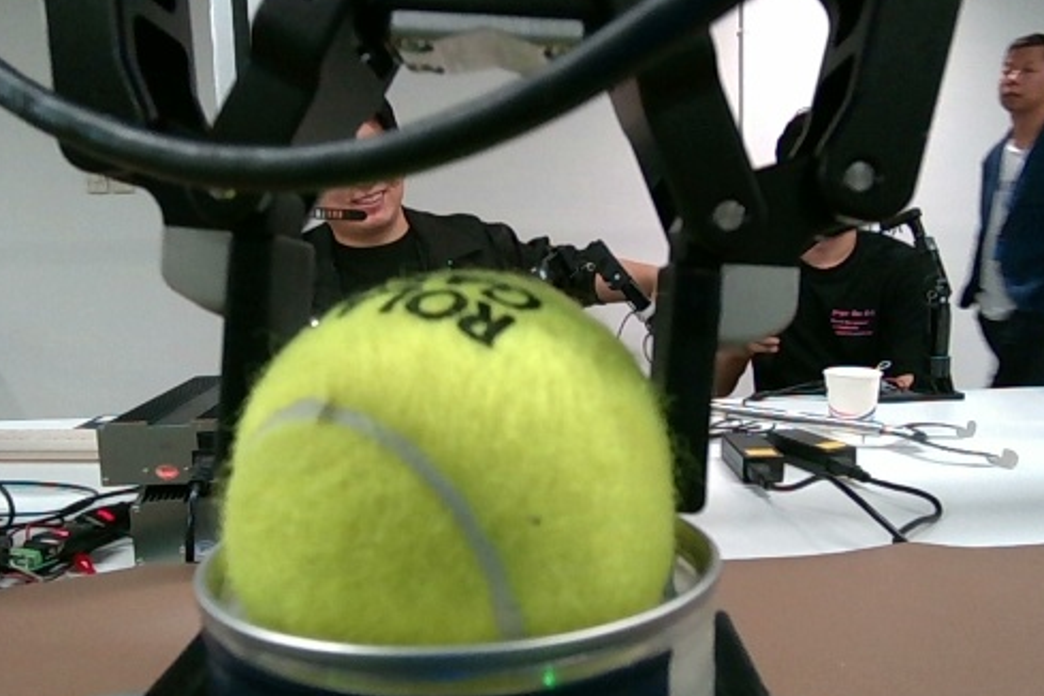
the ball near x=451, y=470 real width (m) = 0.054
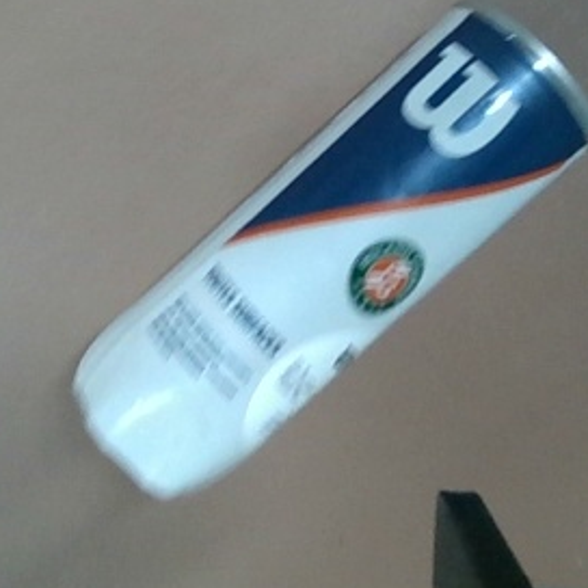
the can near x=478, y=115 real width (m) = 0.070
